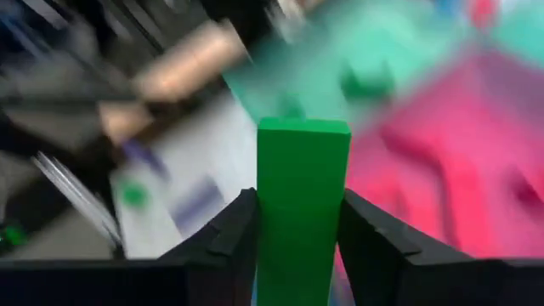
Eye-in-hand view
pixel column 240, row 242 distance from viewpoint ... 6.7 cm
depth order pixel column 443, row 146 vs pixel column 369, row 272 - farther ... pixel column 443, row 146
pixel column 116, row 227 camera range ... 42.9 cm
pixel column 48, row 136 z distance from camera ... 40.2 cm
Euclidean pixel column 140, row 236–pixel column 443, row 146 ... 41.9 cm
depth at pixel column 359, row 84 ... 38.1 cm
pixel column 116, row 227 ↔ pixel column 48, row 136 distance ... 16.6 cm
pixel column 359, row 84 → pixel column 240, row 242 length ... 35.9 cm
